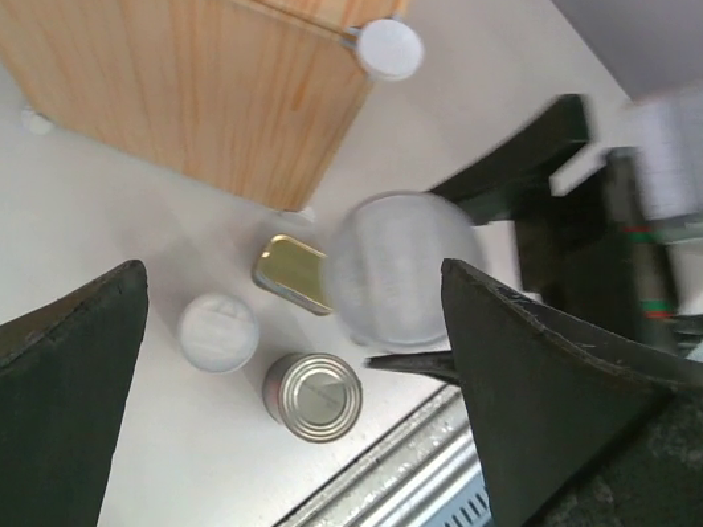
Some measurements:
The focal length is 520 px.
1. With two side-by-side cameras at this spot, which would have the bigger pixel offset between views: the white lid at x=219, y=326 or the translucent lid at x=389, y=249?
the translucent lid
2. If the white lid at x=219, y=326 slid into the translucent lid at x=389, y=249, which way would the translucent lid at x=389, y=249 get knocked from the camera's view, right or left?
right
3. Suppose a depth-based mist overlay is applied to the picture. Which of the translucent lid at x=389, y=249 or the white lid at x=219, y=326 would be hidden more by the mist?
the white lid
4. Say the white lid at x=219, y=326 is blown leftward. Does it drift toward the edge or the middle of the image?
the edge
